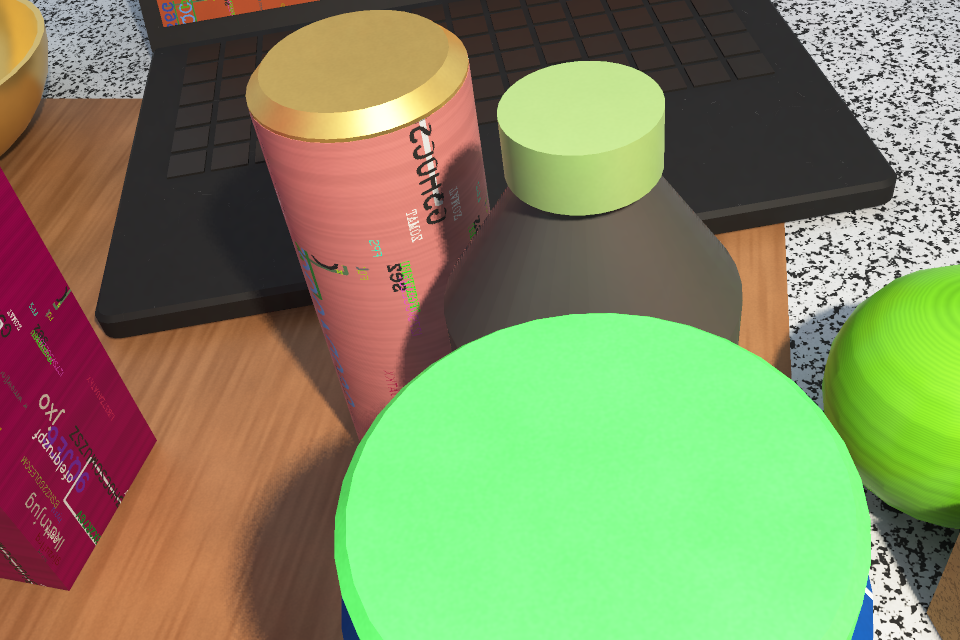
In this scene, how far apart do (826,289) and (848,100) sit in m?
0.119

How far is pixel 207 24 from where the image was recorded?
19.64 inches

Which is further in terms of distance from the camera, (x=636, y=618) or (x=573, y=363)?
(x=573, y=363)

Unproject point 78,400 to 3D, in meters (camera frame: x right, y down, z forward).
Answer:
(-0.118, 0.024, 0.288)

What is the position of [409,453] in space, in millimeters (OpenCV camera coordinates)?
(-10, 19, 138)

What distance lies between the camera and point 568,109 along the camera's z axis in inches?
6.88

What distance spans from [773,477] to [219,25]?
443 mm

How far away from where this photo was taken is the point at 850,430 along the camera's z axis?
0.256m

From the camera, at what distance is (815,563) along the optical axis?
11.9 centimetres

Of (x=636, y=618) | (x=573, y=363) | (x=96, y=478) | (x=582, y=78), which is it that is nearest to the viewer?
(x=636, y=618)

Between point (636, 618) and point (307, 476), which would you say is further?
point (307, 476)

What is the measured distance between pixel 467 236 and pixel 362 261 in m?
0.027

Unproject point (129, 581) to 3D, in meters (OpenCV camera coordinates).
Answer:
(-0.105, 0.078, 0.293)

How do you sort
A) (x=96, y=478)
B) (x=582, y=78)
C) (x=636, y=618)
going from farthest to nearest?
(x=96, y=478) → (x=582, y=78) → (x=636, y=618)

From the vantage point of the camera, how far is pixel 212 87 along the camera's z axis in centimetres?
46.5

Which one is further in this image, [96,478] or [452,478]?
[96,478]

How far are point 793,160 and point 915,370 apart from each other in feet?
0.511

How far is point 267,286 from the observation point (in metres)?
0.361

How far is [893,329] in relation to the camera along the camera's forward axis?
24.8 cm

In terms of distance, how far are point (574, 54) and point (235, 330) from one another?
0.201 metres

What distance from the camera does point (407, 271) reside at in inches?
9.47

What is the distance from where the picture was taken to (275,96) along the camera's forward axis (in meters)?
0.220

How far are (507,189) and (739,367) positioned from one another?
0.068m
